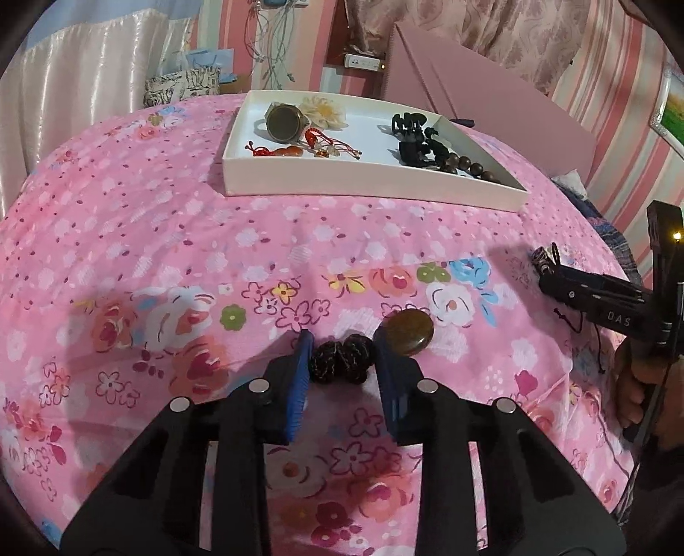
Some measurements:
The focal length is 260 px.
Along the viewing direction, how far away is the spot at (476, 410) in cm? 6.7
how far between the spot at (249, 161) and the spot at (506, 380)
I need it in cm. 22.2
I want the one farther from the camera, the spot at (370, 62) or the spot at (225, 187). spot at (370, 62)
is the spot at (493, 368) more distant from the lens than the spot at (457, 320)
Return a boolean. False
Estimate the true distance between the spot at (370, 62) and the spot at (476, 410). I need it in cm. 118.2
Is the spot at (249, 161) farther from the camera than the spot at (506, 380), or is it the other way around? spot at (249, 161)
In three-dimensional space, how far apart are the spot at (493, 368) and the spot at (225, 187) in cm? 22.2
